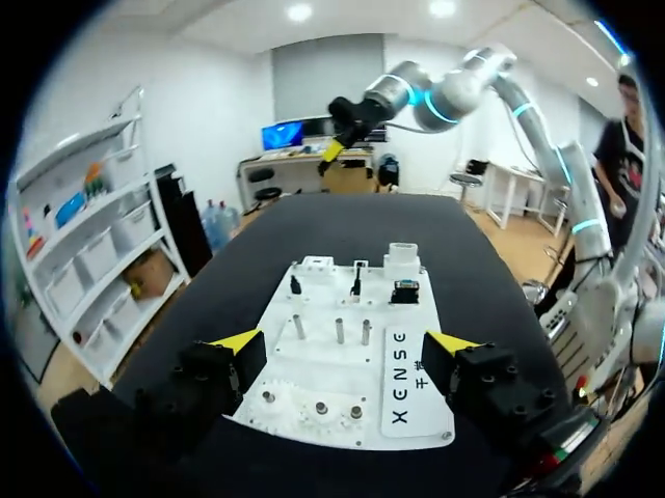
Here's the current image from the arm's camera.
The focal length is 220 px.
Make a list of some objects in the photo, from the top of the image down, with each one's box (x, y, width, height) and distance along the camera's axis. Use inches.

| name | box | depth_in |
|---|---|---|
| computer monitor | [262, 121, 41, 29] | 108.1 |
| white desk | [237, 150, 136, 61] | 120.4 |
| white desk | [485, 163, 59, 66] | 71.8 |
| black stool | [245, 168, 38, 46] | 81.6 |
| water bottle | [218, 201, 22, 38] | 71.1 |
| white assembly board | [232, 244, 223, 206] | 8.7 |
| white plastic gear | [247, 380, 53, 55] | 6.2 |

